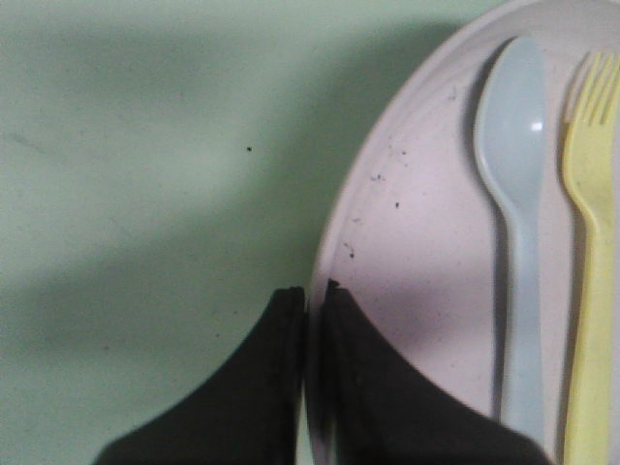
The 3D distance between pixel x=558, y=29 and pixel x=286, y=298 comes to 13.6 cm.
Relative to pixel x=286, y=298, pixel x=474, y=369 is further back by 6.3 cm.
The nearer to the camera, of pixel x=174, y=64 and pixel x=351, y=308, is pixel x=351, y=308.
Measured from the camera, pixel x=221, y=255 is 17.0 cm away.
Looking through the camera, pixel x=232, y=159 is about 17.6 cm away.
